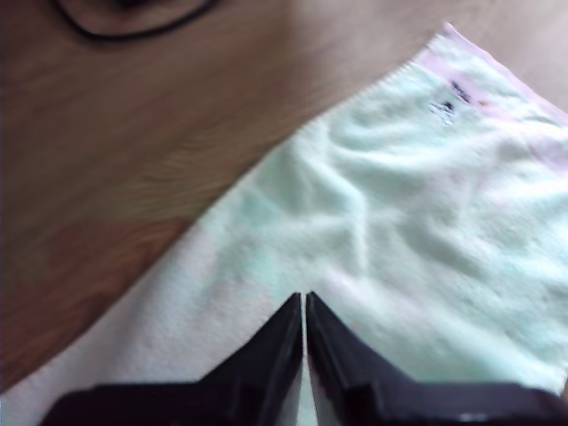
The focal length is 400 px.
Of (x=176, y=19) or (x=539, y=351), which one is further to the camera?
(x=176, y=19)

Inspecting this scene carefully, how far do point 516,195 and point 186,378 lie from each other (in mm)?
261

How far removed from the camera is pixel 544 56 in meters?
0.371

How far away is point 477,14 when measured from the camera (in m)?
0.376

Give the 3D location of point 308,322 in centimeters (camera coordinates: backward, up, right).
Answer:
(-11.1, -2.9, 0.5)

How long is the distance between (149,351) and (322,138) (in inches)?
7.10

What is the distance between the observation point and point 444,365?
241 millimetres

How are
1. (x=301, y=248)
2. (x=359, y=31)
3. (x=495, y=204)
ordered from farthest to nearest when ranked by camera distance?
(x=359, y=31) → (x=495, y=204) → (x=301, y=248)

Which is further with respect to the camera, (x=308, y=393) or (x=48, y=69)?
(x=48, y=69)

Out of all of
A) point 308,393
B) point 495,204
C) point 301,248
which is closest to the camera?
point 308,393

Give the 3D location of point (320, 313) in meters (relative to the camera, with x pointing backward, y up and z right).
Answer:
(-0.113, -0.027, 0.009)

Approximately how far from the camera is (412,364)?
0.239 metres

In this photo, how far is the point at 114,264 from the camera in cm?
23.4

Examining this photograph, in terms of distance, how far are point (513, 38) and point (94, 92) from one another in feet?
1.188

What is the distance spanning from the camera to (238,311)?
236 millimetres

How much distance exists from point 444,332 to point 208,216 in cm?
16.4

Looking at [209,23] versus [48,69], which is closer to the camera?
[48,69]

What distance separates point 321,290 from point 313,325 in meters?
0.144

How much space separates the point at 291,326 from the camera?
106 millimetres

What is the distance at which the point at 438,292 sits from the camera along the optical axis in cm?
26.0

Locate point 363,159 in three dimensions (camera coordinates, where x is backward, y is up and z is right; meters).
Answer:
(-0.291, 0.043, 0.053)

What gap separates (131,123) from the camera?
270 millimetres

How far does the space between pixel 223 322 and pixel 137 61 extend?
0.641 feet
